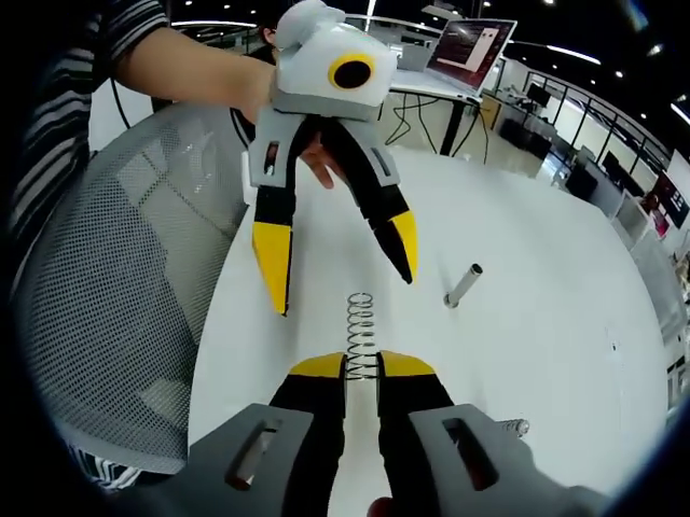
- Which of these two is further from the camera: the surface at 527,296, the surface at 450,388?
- The surface at 527,296
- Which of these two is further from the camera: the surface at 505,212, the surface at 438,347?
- The surface at 505,212
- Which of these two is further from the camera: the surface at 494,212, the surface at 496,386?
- The surface at 494,212
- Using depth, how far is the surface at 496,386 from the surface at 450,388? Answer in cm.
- 5.2 cm
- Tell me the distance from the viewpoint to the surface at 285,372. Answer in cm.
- 16.2 cm
